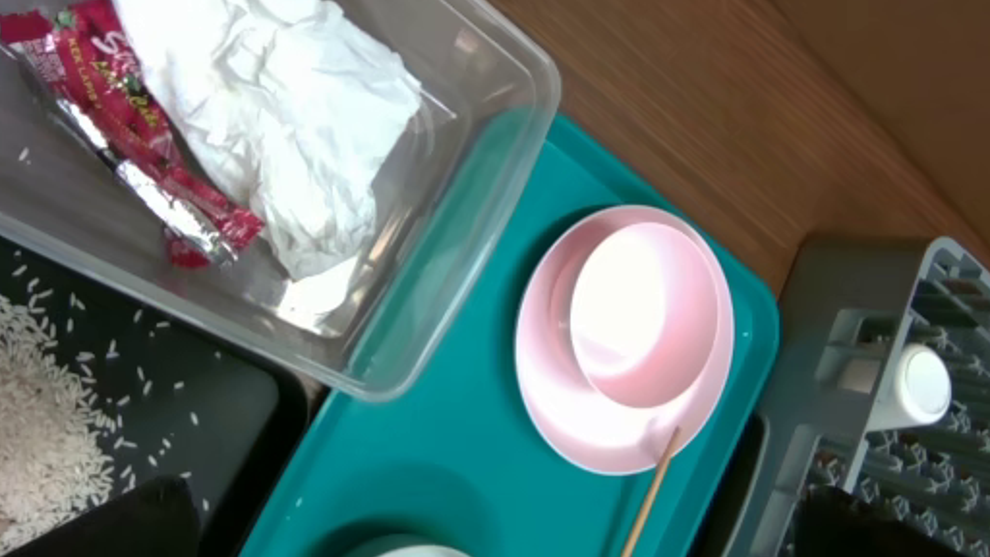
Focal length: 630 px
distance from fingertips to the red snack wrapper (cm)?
Roughly 28.9 centimetres.
